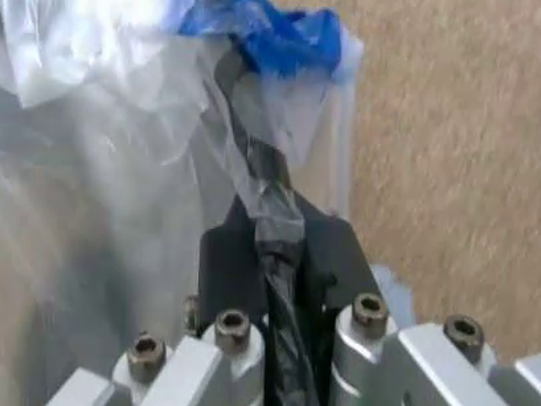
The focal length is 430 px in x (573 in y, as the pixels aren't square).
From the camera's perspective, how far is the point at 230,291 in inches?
3.74

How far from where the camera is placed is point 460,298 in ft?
1.094

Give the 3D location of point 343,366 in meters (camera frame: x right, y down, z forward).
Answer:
(0.015, 0.026, 0.091)

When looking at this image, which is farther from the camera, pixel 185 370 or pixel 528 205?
pixel 528 205

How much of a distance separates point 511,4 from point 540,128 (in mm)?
91

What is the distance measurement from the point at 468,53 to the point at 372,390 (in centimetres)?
35.5

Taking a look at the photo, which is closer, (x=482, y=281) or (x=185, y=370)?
(x=185, y=370)

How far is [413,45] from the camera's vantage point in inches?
15.67

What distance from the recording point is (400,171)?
367 millimetres

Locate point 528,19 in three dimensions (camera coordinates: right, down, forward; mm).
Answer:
(215, -116, 390)

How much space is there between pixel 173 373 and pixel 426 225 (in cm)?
31.1

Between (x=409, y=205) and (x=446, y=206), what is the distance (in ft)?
0.088

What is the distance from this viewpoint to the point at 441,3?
0.406m

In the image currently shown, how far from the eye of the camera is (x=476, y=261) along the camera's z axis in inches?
13.35

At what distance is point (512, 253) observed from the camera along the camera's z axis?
0.337 metres

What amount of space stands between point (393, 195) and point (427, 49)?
10.8 centimetres

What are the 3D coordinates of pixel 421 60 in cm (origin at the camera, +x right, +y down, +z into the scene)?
(12.9, -9.3, 39.3)

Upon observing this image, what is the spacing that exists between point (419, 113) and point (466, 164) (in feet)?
0.159

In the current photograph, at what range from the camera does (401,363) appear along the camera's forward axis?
0.271 feet

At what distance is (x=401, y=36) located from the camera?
15.84 inches
